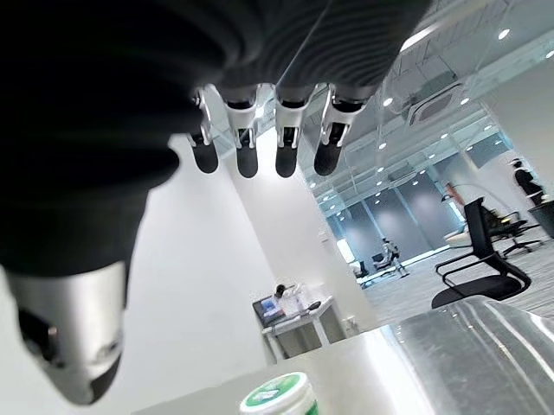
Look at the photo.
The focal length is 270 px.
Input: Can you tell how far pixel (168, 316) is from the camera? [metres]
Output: That's 1.113 m.
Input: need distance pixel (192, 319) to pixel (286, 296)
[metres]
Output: Best guess: 0.886 m.
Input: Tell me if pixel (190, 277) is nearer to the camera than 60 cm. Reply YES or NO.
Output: NO
